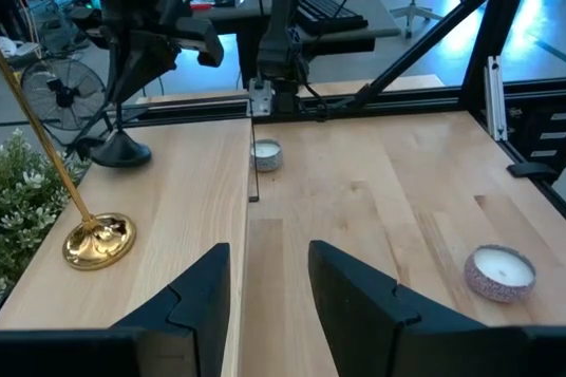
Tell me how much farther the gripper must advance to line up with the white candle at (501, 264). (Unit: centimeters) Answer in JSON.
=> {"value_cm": 23.4}
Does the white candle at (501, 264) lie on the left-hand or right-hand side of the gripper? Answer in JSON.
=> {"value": "right"}
